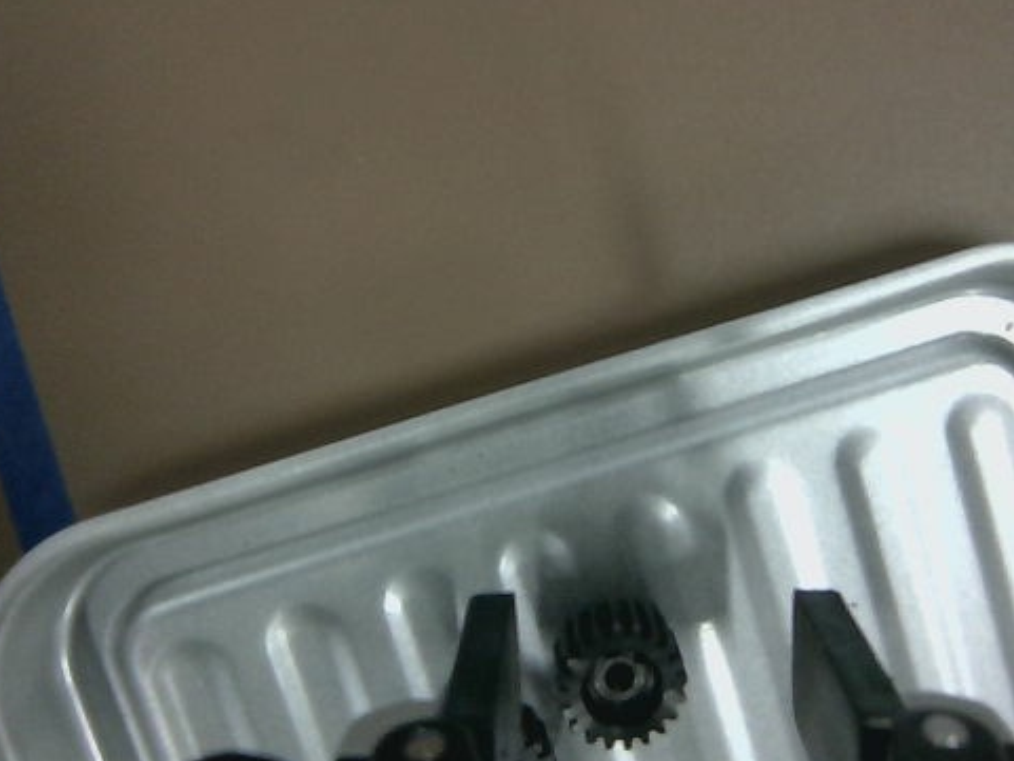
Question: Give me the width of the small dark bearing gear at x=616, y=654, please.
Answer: 20mm

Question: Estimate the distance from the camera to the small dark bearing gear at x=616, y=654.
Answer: 158mm

